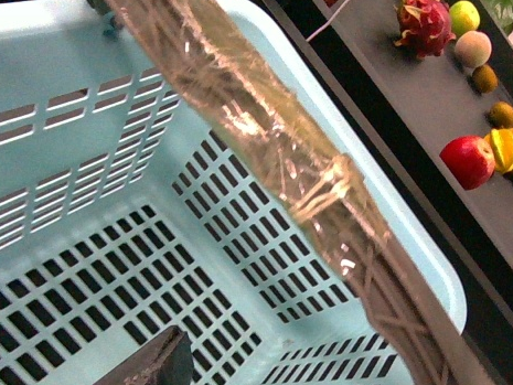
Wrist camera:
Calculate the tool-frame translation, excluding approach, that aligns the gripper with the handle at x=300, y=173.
Go 15 millimetres left and 35 millimetres up.

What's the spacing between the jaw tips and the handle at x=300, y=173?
Around 40 millimetres, I'd say.

